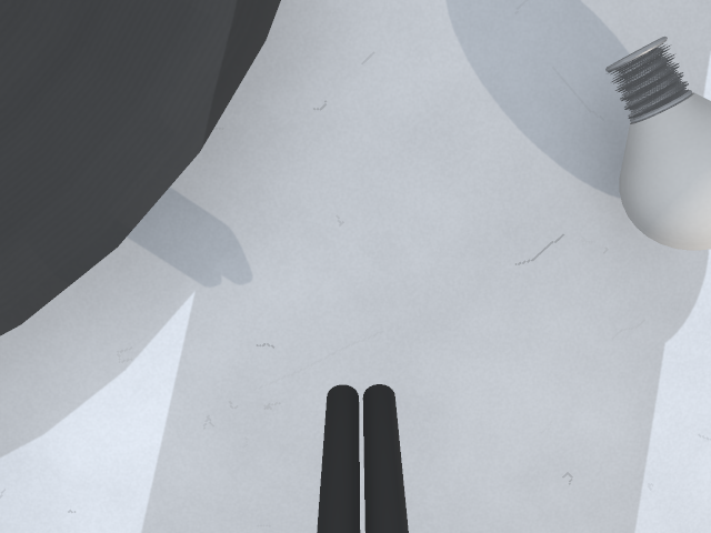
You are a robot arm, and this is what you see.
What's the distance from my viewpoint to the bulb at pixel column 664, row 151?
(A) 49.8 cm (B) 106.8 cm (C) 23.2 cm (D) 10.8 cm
(D) 10.8 cm
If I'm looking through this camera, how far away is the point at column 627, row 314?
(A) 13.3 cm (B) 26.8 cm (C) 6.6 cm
(A) 13.3 cm
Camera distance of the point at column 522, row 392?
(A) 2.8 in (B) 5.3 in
(B) 5.3 in
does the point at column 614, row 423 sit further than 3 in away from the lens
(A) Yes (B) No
(A) Yes
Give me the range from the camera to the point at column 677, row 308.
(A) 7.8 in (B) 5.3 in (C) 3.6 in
(B) 5.3 in
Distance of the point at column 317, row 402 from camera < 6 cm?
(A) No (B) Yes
(A) No
